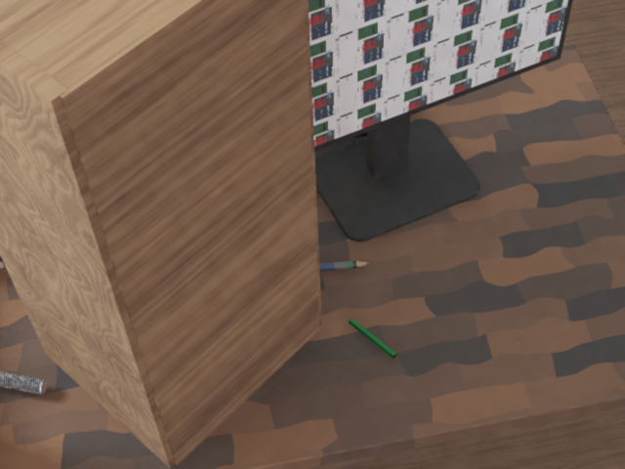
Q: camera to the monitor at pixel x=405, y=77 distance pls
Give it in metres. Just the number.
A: 1.4
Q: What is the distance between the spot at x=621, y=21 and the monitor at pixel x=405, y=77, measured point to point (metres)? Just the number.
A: 1.7
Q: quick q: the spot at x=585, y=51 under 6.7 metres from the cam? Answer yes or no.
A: Yes.
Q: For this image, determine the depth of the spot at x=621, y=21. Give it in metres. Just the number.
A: 2.9
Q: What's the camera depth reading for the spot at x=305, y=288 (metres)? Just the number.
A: 1.3
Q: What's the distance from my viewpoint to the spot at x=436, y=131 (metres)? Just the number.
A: 1.6
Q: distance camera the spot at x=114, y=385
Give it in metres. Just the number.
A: 1.2
